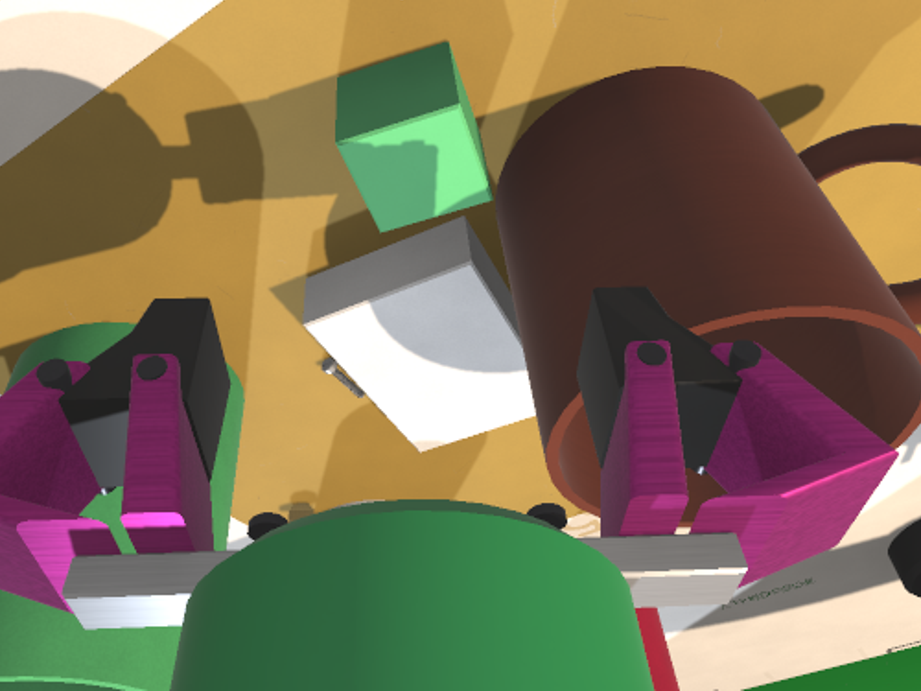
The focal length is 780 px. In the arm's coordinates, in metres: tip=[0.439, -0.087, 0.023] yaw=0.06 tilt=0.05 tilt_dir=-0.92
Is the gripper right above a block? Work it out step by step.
Block: pixel (411, 139)
Where the gripper would land: (392, 147)
Offset right in the picture ≈ 0.005 m
Offset up in the picture ≈ 0.002 m
Picture right, in the arm's axes = (cos(yaw), sin(yaw)) = (cos(0.06), sin(0.06)) = (0.998, 0.060)
Picture up, in the arm's axes = (-sin(yaw), cos(yaw)) = (-0.060, 0.998)
Move = offset right × picture right + offset up × picture up = 0.005 × (0.998, 0.060) + 0.002 × (-0.060, 0.998) = (0.005, 0.002) m
New position = tip + move = (0.439, -0.087) + (0.005, 0.002) = (0.444, -0.085) m
Length of the move = √(0.005² + 0.002²) = 0.005 m
Lined up (within 0.02 m)? 0.005 < 0.02, so yes
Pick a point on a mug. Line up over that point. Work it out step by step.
Mug: pixel (726, 249)
Where the gripper would land: (392, 147)
Offset right in the picture ≈ 0.068 m
Offset up in the picture ≈ 0.000 m
Picture right, in the arm's axes = (cos(yaw), sin(yaw)) = (cos(0.06), sin(0.06)) = (0.998, 0.060)
Picture up, in the arm's axes = (-sin(yaw), cos(yaw)) = (-0.060, 0.998)
Move = offset right × picture right + offset up × picture up = 0.068 × (0.998, 0.060) + 0.000 × (-0.060, 0.998) = (0.068, 0.004) m
New position = tip + move = (0.439, -0.087) + (0.068, 0.004) = (0.507, -0.083) m
Length of the move = √(0.068² + 0.004²) = 0.068 m
Already lined up (within 0.02 m)? 0.068 ≥ 0.02, so no
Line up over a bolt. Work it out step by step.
Bolt: pixel (341, 376)
Where the gripper would land: (392, 147)
Offset right in the picture ≈ -0.021 m
Offset up in the picture ≈ -0.125 m
Picture right, in the arm's axes = (cos(yaw), sin(yaw)) = (cos(0.06), sin(0.06)) = (0.998, 0.060)
Picture up, in the arm's axes = (-sin(yaw), cos(yaw)) = (-0.060, 0.998)
Move = offset right × picture right + offset up × picture up = -0.021 × (0.998, 0.060) + (-0.125) × (-0.060, 0.998) = (-0.013, -0.126) m
New position = tip + move = (0.439, -0.087) + (-0.013, -0.126) = (0.426, -0.213) m
Length of the move = √((-0.013)² + (-0.126)²) = 0.127 m
Already lined up (within 0.02 m)? 0.127 ≥ 0.02, so no
